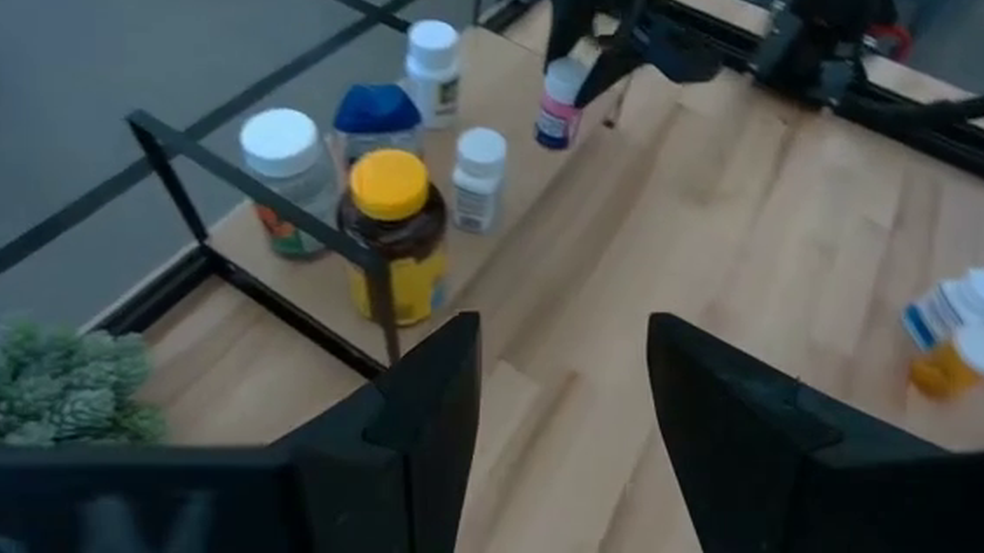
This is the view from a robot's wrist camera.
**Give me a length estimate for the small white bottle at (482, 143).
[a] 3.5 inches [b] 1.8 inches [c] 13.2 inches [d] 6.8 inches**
a

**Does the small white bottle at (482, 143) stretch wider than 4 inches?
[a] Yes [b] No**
b

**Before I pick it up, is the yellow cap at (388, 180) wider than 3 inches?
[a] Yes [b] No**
b

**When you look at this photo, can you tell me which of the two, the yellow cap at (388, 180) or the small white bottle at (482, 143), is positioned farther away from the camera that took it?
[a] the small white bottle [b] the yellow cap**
a

